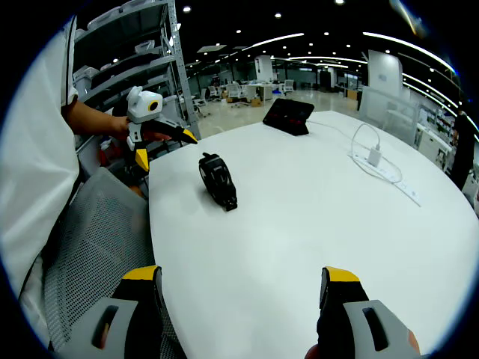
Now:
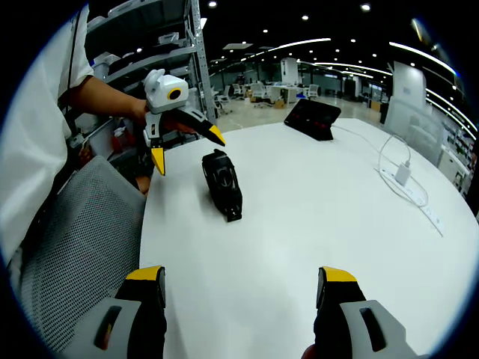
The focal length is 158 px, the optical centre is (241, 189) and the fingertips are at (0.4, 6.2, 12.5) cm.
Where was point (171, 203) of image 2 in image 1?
[174, 203]
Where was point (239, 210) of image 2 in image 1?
[235, 200]
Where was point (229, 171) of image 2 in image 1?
[224, 169]
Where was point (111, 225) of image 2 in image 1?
[121, 229]
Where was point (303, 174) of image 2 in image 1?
[284, 167]
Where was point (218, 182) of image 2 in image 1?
[215, 179]
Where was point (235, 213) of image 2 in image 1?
[232, 203]
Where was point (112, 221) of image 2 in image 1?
[121, 226]
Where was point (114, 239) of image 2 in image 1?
[127, 242]
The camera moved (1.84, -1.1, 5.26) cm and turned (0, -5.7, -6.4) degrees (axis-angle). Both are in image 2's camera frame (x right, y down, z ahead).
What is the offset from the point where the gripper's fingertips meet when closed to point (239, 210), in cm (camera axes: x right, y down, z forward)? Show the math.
Same point in image 1: (235, 200)
Lens distortion: too large to triangulate
Estimated depth ≈ 25.5 cm
Right of the camera = (x - centre x) · depth / focal length = (239 - 241) · 25.5 / 158 = -0.3 cm
Down from the camera = (y - centre y) · depth / focal length = (210 - 189) · 25.5 / 158 = 3.4 cm
From the fingertips = (right, down, depth) - fingertips = (-0.3, 3.4, 25.5) - (0.4, 6.2, 12.5) = (-0.7, -2.8, 13.0) cm
If I closed now, would that point be between the fingertips? no
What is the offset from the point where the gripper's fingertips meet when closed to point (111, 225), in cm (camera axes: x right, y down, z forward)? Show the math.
Same point in image 1: (121, 229)
Lens distortion: too large to triangulate
Estimated depth ≈ 21.1 cm
Right of the camera ≈ -23.7 cm
Down from the camera ≈ 6.5 cm
From the fingertips = (right, down, depth) - fingertips = (-23.7, 6.5, 21.1) - (0.4, 6.2, 12.5) = (-24.1, 0.3, 8.6) cm
If I closed now, would that point be between the fingertips? no
